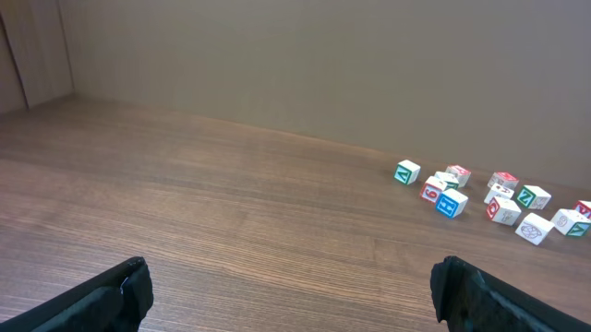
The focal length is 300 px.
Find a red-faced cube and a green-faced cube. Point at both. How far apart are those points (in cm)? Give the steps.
Red-faced cube: at (434, 187), depth ≈ 47.2 cm
Green-faced cube: at (534, 197), depth ≈ 50.2 cm
Difference in the image plane ≈ 18.5 cm
Depth difference = 50.2 − 47.2 = 3.0 cm
Distance = √(difference in the image plane² + depth difference²) = √(18.5² + 3.0²) = 18.7 cm
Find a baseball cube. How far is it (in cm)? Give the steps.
Position in the image: (407, 170)
Opposite edges: (397, 167), (417, 177)
Size in the image = √((417 − 397)² + (177 − 167)²) = 22 px
Real size ≈ 3.6 cm
Distance = focal length × real size ÷ size in the image = 300 × 3.6 ÷ 22 = 49.1 cm
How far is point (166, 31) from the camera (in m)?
0.568
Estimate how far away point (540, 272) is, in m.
0.372
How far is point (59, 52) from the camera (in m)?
0.600
